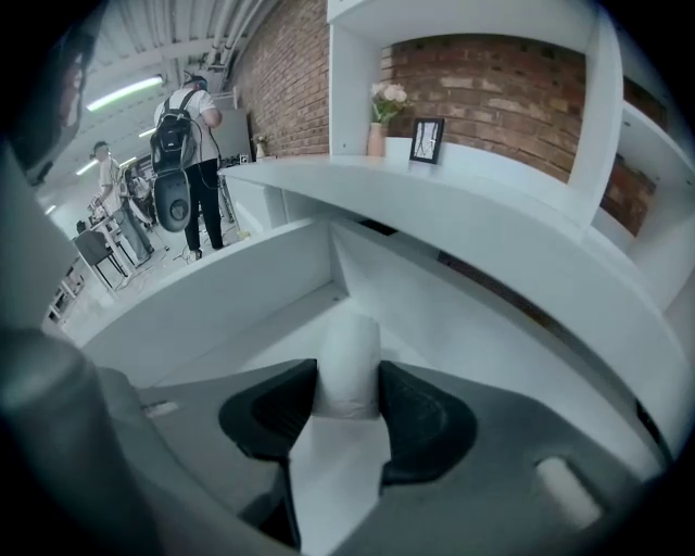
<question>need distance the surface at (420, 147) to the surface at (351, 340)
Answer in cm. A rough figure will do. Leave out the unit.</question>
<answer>65</answer>
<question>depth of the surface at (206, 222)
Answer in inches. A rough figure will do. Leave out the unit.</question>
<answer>43</answer>
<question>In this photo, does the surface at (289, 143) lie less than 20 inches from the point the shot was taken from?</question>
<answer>no</answer>
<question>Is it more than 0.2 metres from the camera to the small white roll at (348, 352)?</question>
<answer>no</answer>
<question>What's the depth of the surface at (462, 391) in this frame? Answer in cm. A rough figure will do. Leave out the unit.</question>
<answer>5</answer>
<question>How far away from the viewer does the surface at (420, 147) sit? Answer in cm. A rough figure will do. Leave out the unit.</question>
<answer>45</answer>
